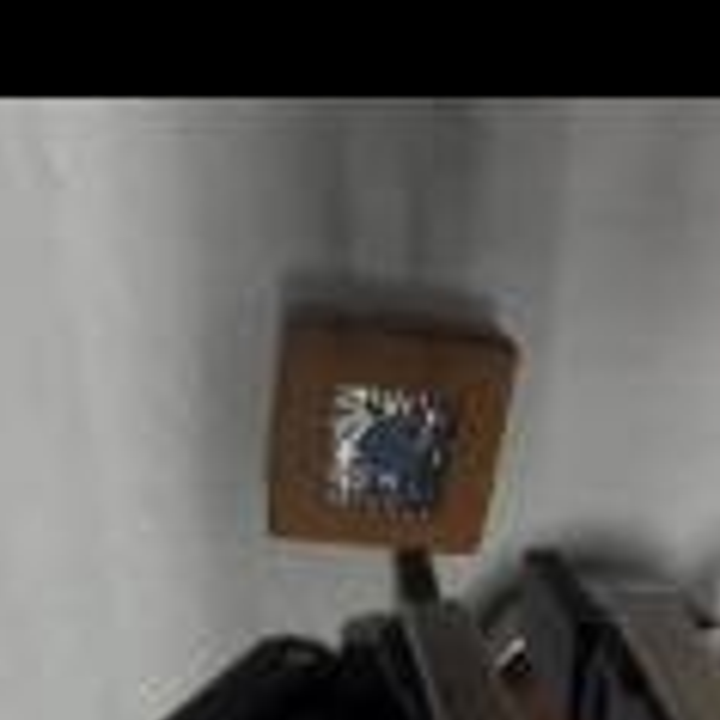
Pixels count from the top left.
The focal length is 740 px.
### Estimate the camera's range to the surface at (100, 491).
Its depth is about 32.0cm.

### For this image, determine the depth of the block seen at (387, 430).
29.1cm from the camera.

### At what distance from the camera does the surface at (417, 234) appear?
About 31.1cm from the camera.

### Let me know the depth of the surface at (295, 186).
Approximately 30.5cm.

